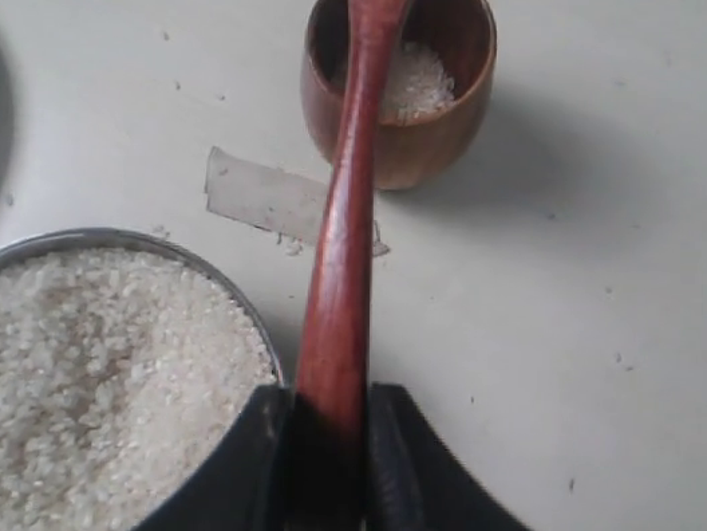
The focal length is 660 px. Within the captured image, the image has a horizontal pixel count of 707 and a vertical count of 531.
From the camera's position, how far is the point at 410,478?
0.281ft

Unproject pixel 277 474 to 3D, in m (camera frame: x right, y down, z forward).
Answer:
(-0.010, 0.029, 0.091)

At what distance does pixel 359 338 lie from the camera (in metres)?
0.11

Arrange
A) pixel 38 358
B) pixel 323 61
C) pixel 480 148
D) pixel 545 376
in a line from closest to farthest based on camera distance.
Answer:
pixel 38 358 < pixel 323 61 < pixel 545 376 < pixel 480 148

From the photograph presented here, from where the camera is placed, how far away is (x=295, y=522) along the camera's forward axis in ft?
0.35

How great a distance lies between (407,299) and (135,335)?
0.12 metres

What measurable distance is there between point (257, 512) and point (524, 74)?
0.916ft

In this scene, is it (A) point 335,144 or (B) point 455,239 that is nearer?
(A) point 335,144

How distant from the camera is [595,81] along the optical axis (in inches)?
12.30

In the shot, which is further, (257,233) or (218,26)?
(218,26)

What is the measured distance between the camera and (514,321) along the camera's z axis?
0.944 feet

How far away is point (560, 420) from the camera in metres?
0.28

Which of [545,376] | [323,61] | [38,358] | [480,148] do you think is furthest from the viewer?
[480,148]

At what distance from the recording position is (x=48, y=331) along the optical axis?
22.7cm

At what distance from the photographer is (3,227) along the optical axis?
290 mm

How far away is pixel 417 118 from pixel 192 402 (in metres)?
0.12

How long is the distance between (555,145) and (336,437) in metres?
0.23

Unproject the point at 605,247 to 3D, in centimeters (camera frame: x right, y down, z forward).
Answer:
(11.1, -0.8, 29.6)

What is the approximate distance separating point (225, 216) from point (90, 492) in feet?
0.41

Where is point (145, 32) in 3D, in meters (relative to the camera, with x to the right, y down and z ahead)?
(-0.099, -0.111, 0.313)

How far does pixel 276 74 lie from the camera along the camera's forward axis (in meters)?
0.31

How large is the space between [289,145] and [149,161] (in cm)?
6.4

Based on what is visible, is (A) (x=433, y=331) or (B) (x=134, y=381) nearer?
(B) (x=134, y=381)
